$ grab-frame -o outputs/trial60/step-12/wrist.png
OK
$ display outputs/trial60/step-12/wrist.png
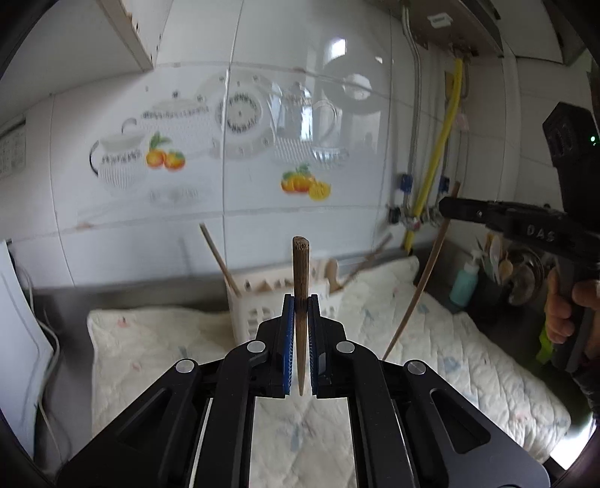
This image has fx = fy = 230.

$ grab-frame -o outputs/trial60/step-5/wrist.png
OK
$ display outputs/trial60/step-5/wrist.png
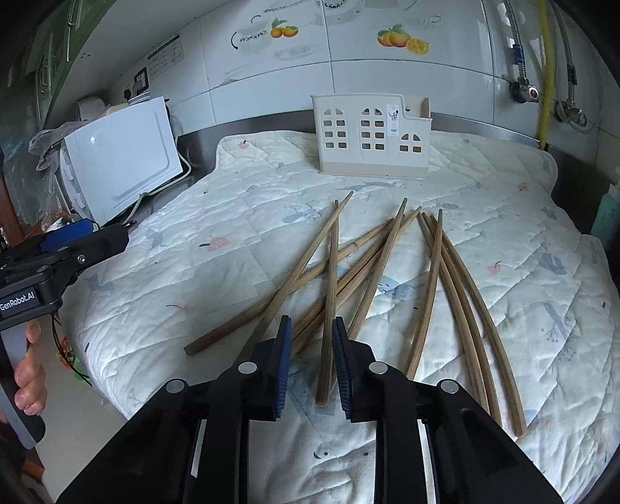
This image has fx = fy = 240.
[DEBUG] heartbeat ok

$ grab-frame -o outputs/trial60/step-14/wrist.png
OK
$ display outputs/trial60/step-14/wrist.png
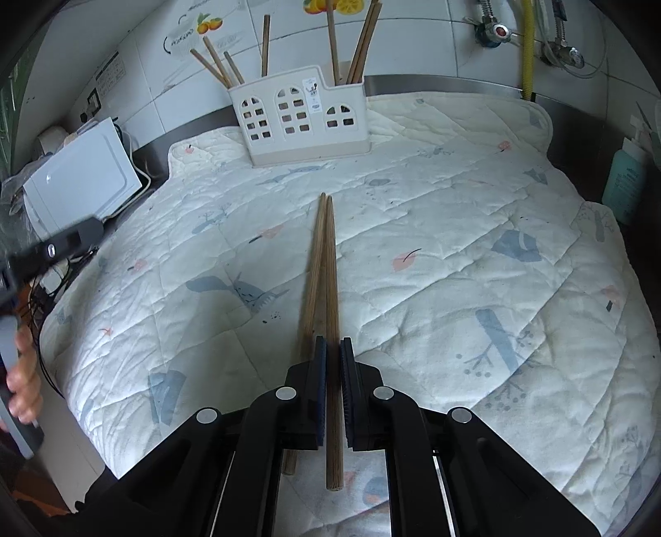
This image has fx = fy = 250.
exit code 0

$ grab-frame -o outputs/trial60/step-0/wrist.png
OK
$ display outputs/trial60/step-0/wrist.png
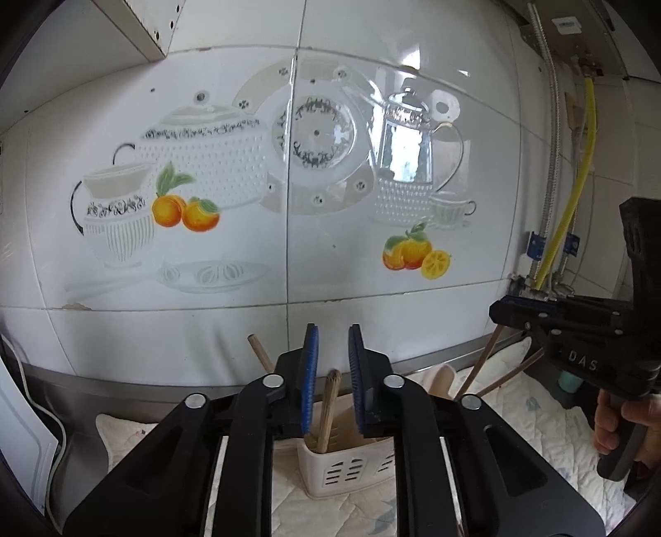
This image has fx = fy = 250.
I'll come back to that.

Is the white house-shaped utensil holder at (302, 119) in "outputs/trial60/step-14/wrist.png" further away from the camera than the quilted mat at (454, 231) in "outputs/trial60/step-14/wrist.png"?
Yep
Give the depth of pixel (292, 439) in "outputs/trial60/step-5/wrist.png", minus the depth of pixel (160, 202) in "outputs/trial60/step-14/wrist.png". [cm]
-28.3 centimetres
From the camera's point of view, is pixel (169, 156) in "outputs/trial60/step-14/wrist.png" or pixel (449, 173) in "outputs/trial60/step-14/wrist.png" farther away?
Pixel (169, 156) in "outputs/trial60/step-14/wrist.png"
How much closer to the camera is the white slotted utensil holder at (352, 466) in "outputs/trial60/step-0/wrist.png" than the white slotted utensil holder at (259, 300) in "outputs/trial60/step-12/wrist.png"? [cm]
11.3 centimetres
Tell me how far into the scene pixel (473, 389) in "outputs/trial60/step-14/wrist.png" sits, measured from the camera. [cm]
10.4 centimetres
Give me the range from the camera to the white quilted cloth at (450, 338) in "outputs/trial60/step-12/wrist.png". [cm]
39.9 centimetres
